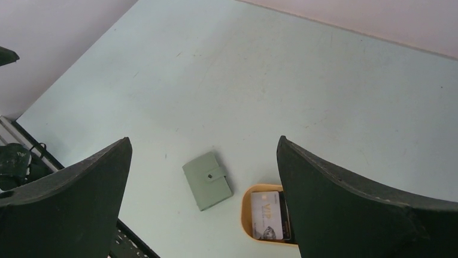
Report the depth value at the grey-green card holder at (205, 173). Report lengths in millimetres. Answer: 545
